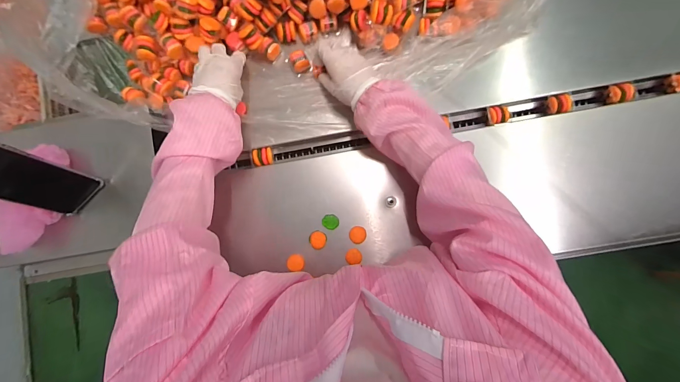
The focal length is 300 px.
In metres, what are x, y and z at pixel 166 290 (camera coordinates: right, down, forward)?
(-0.167, 0.096, 0.286)

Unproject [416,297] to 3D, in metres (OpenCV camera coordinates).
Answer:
(0.075, 0.104, 0.291)

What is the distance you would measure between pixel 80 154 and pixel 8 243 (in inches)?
6.66

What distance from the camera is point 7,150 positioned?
0.378m

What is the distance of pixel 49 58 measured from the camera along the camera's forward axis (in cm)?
43.7

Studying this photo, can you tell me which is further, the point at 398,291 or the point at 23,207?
the point at 23,207

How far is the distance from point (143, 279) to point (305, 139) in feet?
1.064

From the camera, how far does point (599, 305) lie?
129.3 centimetres

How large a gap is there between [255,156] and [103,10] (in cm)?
34.2

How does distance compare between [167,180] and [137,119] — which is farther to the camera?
[137,119]

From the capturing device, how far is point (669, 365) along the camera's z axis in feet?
3.720

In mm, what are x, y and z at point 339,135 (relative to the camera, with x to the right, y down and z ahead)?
(-1, -98, 523)

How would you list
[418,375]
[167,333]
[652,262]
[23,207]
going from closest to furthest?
[418,375] → [167,333] → [23,207] → [652,262]

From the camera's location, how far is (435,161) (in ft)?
1.253

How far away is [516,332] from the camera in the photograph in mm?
253

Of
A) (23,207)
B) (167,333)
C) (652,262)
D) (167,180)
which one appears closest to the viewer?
(167,333)

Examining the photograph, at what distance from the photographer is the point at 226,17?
48.9 centimetres

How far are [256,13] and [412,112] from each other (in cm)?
29.8

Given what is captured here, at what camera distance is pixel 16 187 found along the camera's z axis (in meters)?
0.417

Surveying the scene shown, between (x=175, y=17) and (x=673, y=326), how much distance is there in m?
1.849

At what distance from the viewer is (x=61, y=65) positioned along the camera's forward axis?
449 millimetres

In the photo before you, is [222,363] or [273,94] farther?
[273,94]

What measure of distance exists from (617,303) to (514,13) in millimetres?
1394
